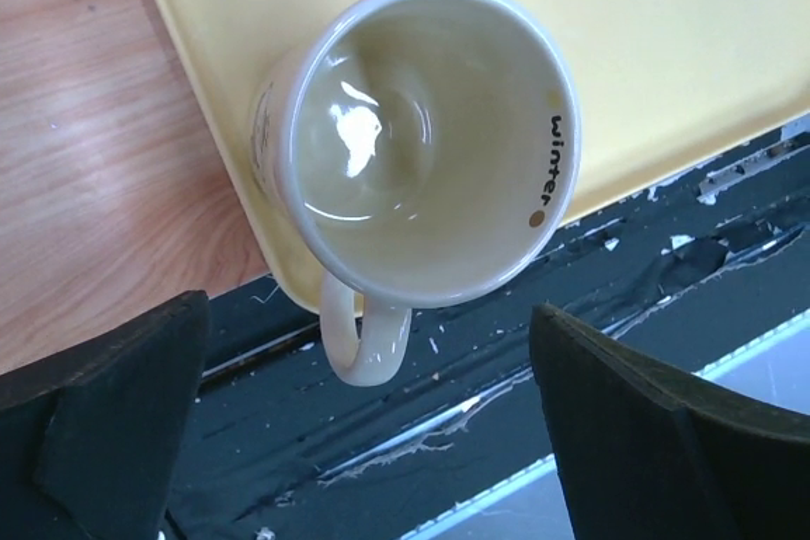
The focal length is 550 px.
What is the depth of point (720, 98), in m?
0.271
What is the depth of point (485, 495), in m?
0.283
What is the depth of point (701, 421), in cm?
7.4
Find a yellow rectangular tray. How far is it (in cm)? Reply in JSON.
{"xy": [698, 30], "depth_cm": 25.8}
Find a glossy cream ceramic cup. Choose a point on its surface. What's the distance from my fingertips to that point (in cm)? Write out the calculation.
Where the fingertips would meet: pixel (366, 313), depth ~ 14.9 cm
Glossy cream ceramic cup: pixel (417, 142), depth ~ 21.7 cm
Ahead = object depth - fingertip depth = 21.7 - 14.9 = 6.8 cm
Right of the fingertips ~ 2.0 cm
Down from the fingertips ~ -5.9 cm
Total distance = sqrt(ahead**2 + right**2 + down**2) = sqrt(6.8**2 + 2.0**2 + (-5.9)**2) = 9.2 cm
